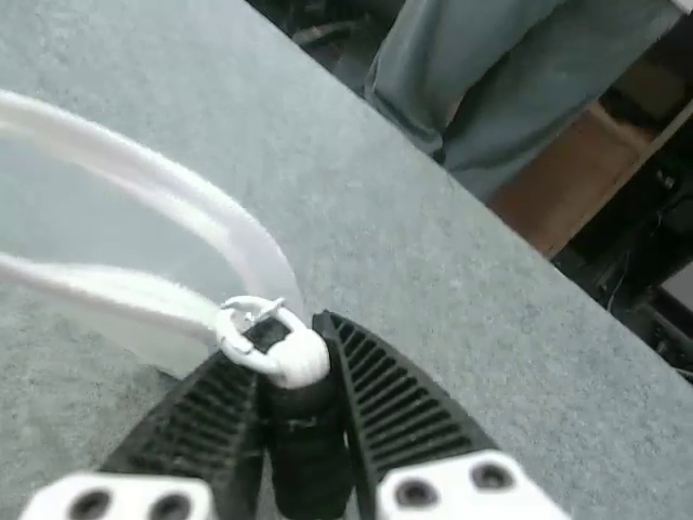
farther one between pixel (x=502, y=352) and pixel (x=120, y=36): pixel (x=120, y=36)
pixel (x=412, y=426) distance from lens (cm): 9
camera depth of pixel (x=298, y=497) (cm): 12
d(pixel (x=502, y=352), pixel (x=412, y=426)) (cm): 33
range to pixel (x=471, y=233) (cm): 47
